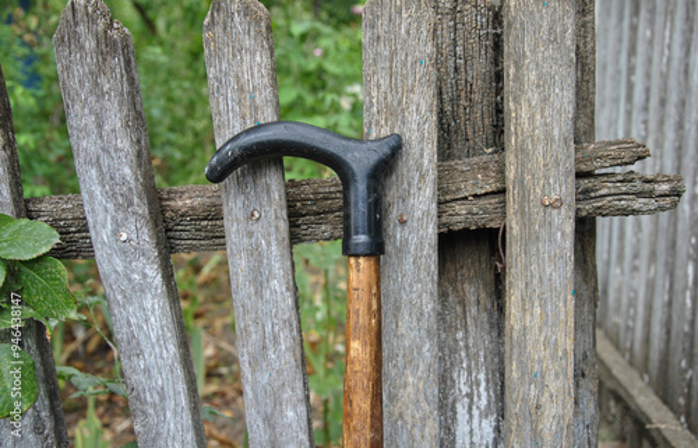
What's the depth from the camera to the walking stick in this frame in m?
0.472 m
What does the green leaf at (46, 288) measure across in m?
0.035 m
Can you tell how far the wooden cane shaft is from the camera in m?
0.481 m
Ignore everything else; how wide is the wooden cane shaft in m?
0.023 m
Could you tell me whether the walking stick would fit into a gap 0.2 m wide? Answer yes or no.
yes
